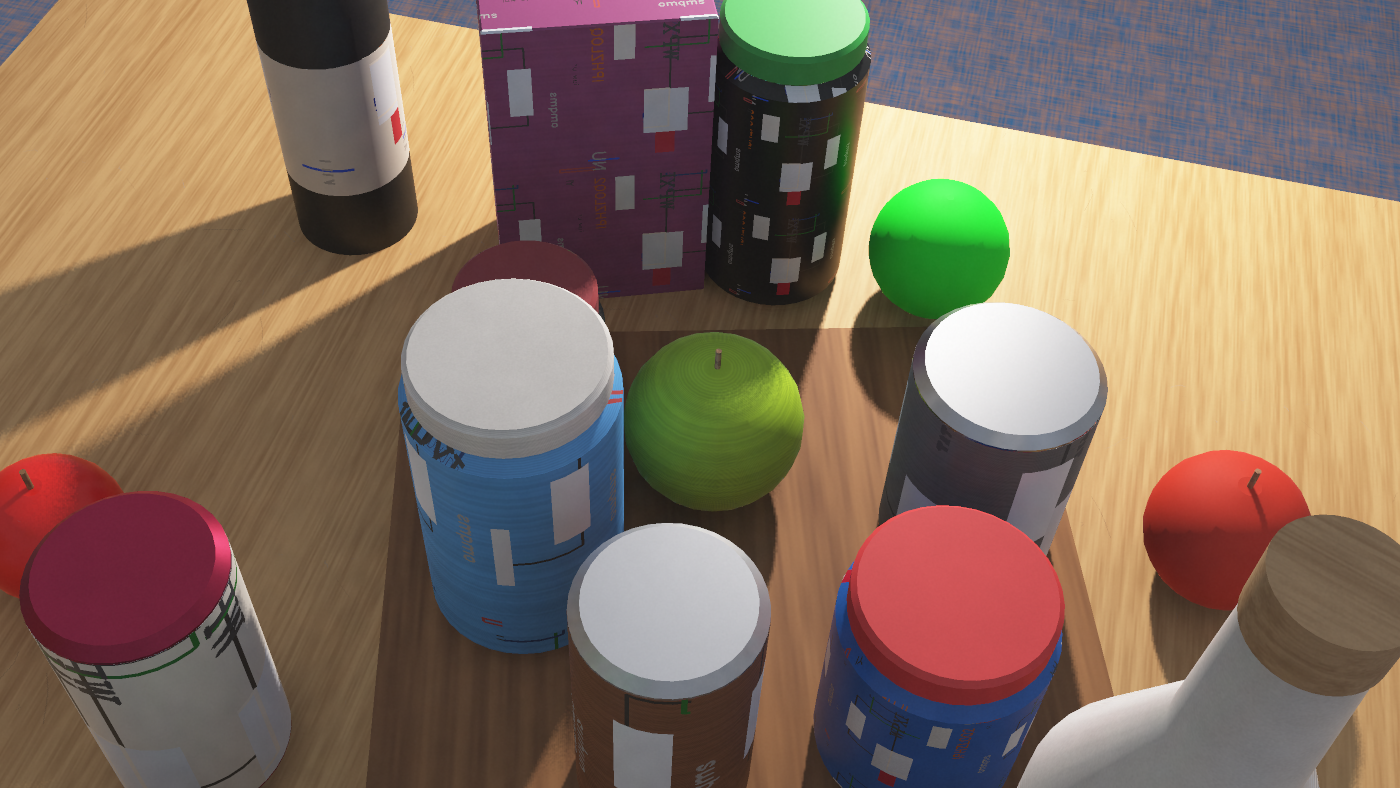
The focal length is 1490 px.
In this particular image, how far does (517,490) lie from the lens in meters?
0.510

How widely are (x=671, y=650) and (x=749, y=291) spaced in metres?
0.285

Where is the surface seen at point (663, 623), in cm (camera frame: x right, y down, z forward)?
(-1.2, 7.3, 47.3)

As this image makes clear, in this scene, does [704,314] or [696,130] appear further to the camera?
[704,314]

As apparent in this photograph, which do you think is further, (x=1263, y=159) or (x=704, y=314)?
(x=1263, y=159)

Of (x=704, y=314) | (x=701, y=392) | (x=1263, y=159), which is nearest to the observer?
(x=701, y=392)

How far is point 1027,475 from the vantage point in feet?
1.820

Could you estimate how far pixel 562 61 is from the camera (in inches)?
24.22

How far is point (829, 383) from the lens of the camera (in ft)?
2.292

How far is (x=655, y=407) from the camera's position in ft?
1.994

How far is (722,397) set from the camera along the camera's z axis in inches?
23.67

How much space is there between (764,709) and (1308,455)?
0.287m

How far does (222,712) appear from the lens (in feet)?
1.673

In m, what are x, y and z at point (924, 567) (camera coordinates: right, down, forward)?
(0.077, 0.059, 0.508)

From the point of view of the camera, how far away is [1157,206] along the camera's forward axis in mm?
787

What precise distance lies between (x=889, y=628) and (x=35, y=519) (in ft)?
1.080

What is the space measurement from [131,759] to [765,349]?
0.291m

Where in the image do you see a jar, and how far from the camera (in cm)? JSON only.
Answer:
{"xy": [784, 144], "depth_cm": 64.4}
